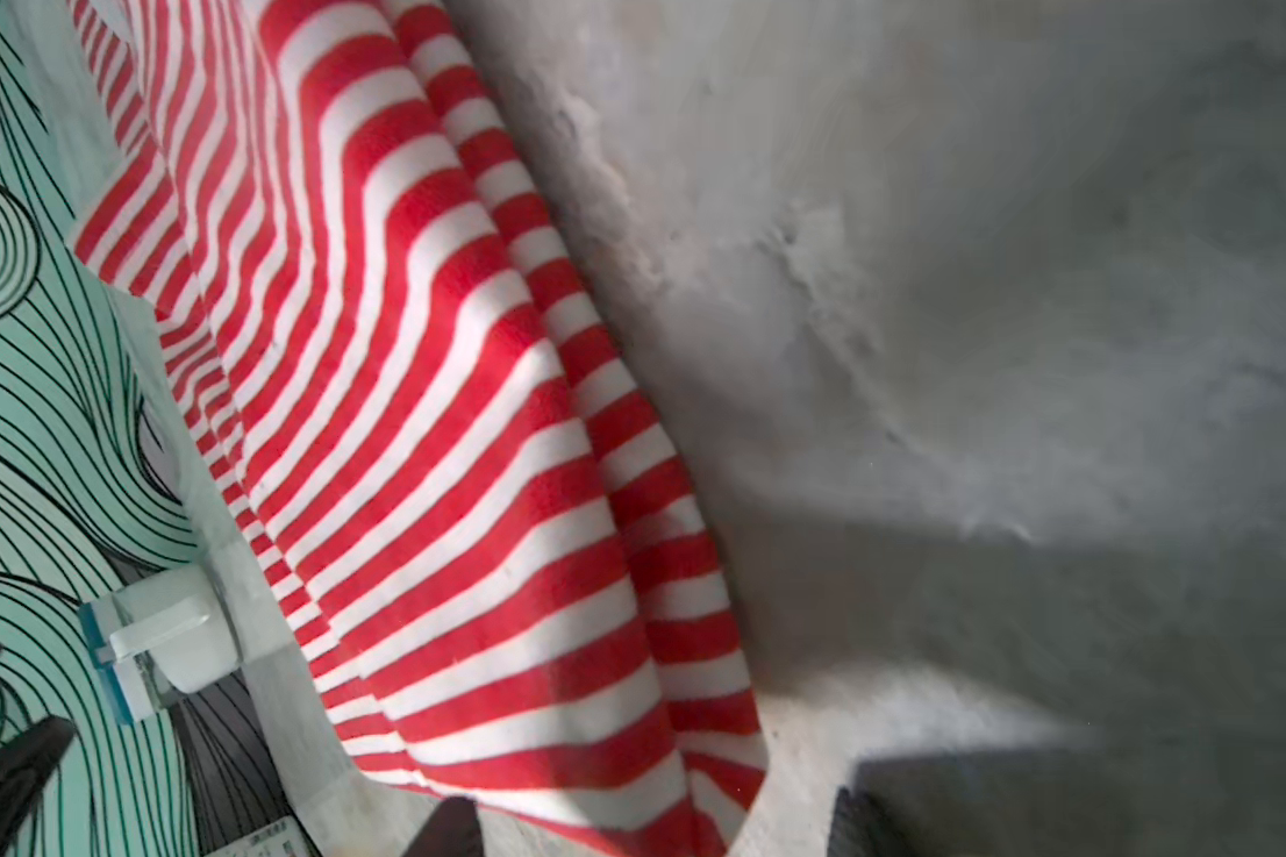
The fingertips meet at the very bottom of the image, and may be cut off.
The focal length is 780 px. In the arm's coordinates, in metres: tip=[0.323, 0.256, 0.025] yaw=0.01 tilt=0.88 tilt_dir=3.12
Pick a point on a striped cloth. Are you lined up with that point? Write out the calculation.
Striped cloth: pixel (424, 428)
Going straight down, the gripper lands at: (758, 745)
Error right in the picture ≈ -0.043 m
Error up in the picture ≈ 0.036 m
Picture right, in the arm's axes = (cos(yaw), sin(yaw)) = (cos(0.01), sin(0.01)) = (1.000, 0.010)
Picture up, in the arm's axes = (-sin(yaw), cos(yaw)) = (-0.010, 1.000)
Move = error right × picture right + error up × picture up = -0.043 × (1.000, 0.010) + 0.036 × (-0.010, 1.000) = (-0.043, 0.036) m
Target = tip + move = (0.323, 0.256) + (-0.043, 0.036) = (0.280, 0.292) m
Distance to move = √((-0.043)² + 0.036²) = 0.056 m
Lined up (within 0.02 m)? 0.056 ≥ 0.02, so no
